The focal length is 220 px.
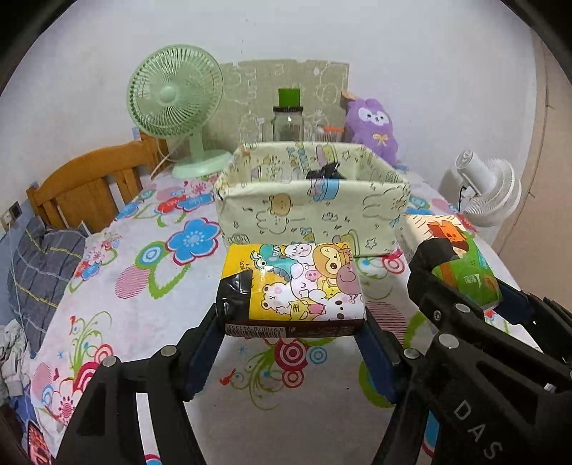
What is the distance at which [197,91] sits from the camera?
31.3 cm

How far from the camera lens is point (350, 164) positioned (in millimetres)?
313

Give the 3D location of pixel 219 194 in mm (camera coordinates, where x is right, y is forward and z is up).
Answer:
(-60, 182, 49)

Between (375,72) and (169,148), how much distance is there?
2.198ft

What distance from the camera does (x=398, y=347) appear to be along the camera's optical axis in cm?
7.3

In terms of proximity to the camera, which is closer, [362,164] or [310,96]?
[362,164]

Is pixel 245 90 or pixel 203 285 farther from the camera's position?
pixel 245 90

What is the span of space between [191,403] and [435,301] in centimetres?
18.0

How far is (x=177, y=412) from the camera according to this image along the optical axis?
0.043m

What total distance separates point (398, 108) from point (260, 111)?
1.409 feet

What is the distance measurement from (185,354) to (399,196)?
0.214m

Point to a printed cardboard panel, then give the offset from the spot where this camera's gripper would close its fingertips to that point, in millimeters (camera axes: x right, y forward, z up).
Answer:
(322, 82), offset (95, 351, 507)

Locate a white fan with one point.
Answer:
(489, 192)

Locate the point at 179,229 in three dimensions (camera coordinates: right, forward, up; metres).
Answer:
(-0.165, 0.305, 0.032)

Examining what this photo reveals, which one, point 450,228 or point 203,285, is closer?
point 450,228

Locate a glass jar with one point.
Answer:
(288,121)

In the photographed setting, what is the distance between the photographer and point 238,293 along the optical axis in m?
0.105

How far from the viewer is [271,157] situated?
30.5 cm

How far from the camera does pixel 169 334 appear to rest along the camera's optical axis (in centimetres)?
17.7

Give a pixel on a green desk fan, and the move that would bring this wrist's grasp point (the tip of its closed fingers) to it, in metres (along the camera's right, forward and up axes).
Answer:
[175,96], offset (-0.214, 0.171, 0.326)

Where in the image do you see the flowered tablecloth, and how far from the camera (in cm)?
(118,285), 21.9 cm

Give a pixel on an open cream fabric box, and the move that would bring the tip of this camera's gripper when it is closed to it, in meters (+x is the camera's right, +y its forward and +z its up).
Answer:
(310,210), offset (0.021, 0.072, 0.071)

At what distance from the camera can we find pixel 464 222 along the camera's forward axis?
12.45 inches
